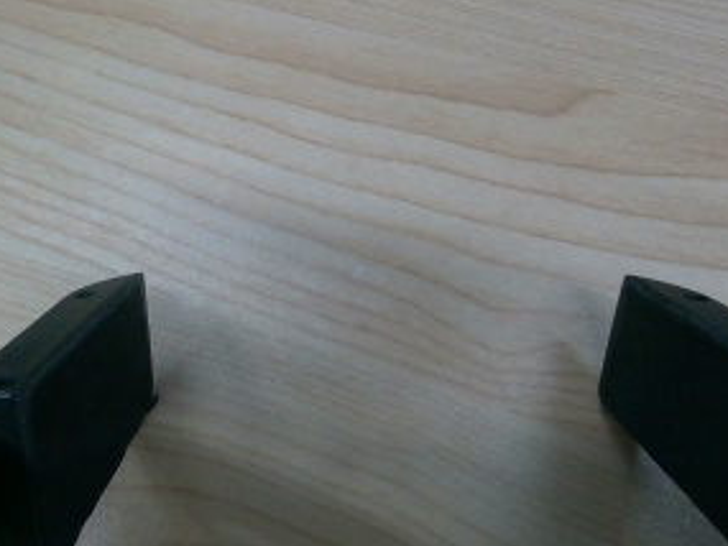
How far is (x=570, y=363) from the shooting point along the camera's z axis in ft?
0.347

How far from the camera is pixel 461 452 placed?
0.318 feet

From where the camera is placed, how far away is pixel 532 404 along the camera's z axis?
0.334ft

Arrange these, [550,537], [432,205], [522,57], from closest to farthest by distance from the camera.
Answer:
[550,537]
[432,205]
[522,57]

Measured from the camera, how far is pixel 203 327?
10.5 cm

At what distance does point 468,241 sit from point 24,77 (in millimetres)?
116

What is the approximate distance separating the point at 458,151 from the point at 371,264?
3.6 cm

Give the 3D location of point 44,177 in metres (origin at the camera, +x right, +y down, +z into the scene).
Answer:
(-0.072, -0.022, 0.119)

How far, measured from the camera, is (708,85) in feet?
0.467

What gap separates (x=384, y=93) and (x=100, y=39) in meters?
0.076

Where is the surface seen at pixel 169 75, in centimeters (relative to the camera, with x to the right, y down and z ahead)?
(-4.9, -4.9, 13.5)

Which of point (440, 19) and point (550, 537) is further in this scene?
point (440, 19)

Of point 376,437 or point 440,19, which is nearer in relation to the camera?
point 376,437

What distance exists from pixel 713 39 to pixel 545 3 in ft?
0.142

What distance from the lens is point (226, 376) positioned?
0.330ft

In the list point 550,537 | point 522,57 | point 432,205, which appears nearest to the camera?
point 550,537

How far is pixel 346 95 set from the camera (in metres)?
0.135

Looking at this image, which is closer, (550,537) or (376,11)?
(550,537)

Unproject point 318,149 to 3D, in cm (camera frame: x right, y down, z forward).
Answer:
(-1.1, -2.8, 12.7)

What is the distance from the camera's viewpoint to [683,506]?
95 mm

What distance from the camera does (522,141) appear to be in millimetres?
131

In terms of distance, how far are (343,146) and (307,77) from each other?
0.024 meters
